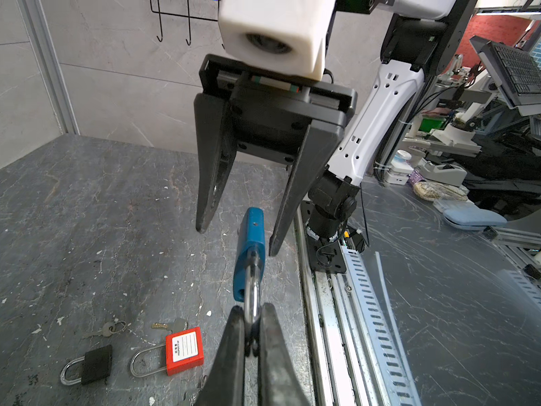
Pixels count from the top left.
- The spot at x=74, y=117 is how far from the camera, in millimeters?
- approx. 678 millimeters
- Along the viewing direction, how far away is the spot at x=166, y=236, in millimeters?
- approx. 443 millimeters
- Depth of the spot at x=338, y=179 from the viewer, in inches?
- approx. 16.6 inches
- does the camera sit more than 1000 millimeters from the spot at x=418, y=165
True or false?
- false
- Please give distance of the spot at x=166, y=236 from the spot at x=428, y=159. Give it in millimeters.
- approx. 1179 millimeters
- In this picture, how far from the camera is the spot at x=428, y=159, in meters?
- approx. 1.113 meters
